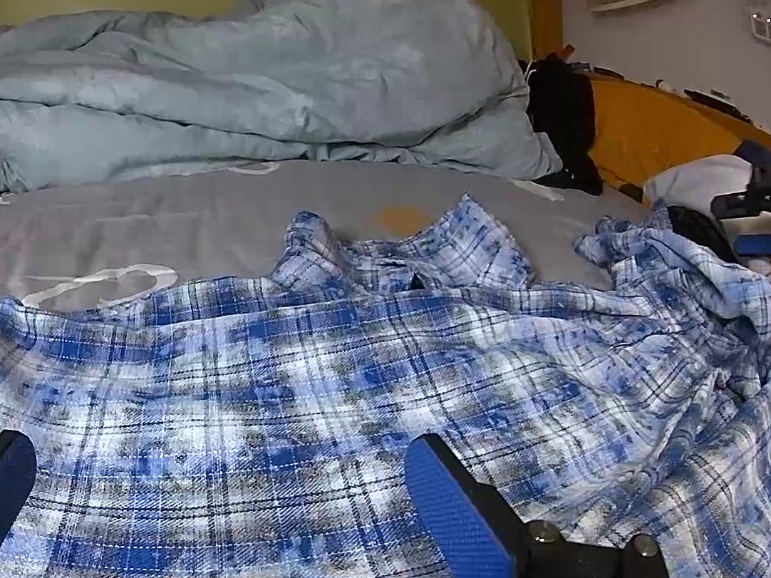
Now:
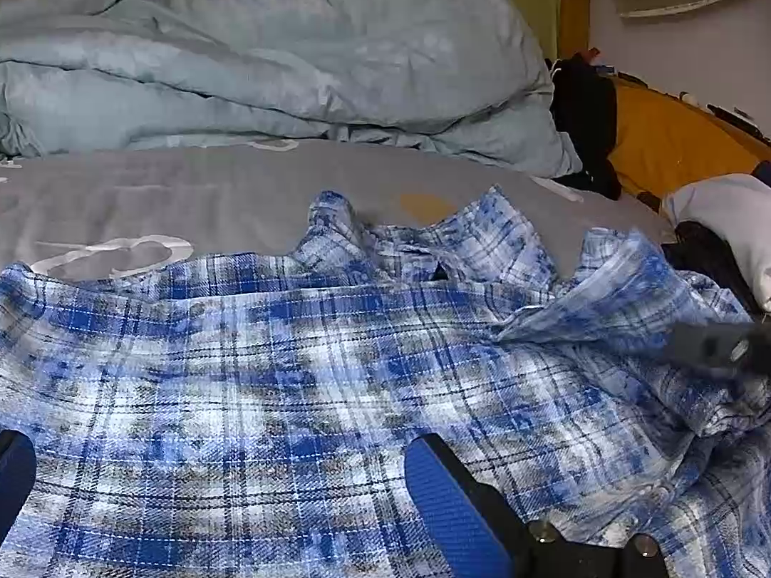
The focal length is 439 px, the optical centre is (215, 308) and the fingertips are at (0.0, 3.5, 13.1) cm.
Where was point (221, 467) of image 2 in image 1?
[204, 479]
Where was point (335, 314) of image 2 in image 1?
[312, 330]
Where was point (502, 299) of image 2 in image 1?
[480, 302]
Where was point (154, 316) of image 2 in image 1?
[140, 342]
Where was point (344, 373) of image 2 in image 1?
[321, 386]
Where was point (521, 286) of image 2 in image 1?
[498, 288]
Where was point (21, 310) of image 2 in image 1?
[14, 342]
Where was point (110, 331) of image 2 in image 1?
[98, 359]
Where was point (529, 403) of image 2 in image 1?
[506, 402]
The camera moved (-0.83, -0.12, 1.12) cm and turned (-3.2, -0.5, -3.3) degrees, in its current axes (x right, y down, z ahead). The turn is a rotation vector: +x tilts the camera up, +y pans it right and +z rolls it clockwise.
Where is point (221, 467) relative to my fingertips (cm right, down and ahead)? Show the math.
In image 1: (204, 479)
Lens distortion: small
Corrected for the turn = (204, 479) rotated by (3.2, 0.5, 3.3) degrees = (199, 451)
Disparity in x = 199 - 221 = -22 px
Pixels from centre = 199 - 215 = -16 px
Depth = (focal length * move right - pixels from centre * move ahead) / disparity = (439 * (-0.83) - (-16) * 1.12) / (-22) = (-364.37 - (-17.92)) / (-22) = -346.45 / (-22) = 15.7 cm
Right of the camera ≈ 0.2 cm
Down from the camera ≈ 5.9 cm
From the fingertips = (right, down, depth) - fingertips = (0.2, 5.9, 15.7) - (0.0, 3.5, 13.1) = (0.2, 2.4, 2.6) cm
Between the fingers? no
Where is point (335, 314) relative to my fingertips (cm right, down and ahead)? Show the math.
In image 1: (312, 330)
Lens distortion: too large to triangulate
Estimated depth ≈ 21.3 cm
Right of the camera ≈ 6.0 cm
Down from the camera ≈ 0.3 cm
From the fingertips = (right, down, depth) - fingertips = (6.0, 0.3, 21.3) - (0.0, 3.5, 13.1) = (6.0, -3.2, 8.2) cm
Between the fingers? no
